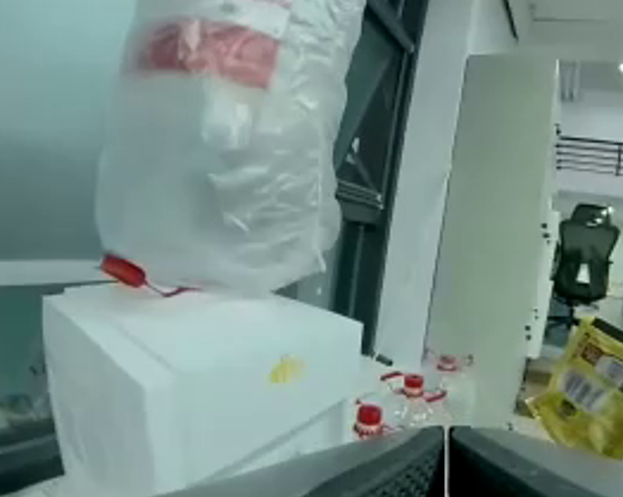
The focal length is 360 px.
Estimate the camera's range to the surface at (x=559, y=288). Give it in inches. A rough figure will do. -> Looks like 105 inches.
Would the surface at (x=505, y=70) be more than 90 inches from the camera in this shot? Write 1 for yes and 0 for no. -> 0
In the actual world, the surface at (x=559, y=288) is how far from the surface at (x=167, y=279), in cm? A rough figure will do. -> Approximately 327 centimeters.
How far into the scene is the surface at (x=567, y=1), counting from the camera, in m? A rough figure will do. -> I'd say 1.97 meters.
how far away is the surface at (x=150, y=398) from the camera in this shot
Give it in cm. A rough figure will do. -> The depth is 26 centimeters.
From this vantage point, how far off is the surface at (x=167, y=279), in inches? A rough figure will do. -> 15 inches from the camera.
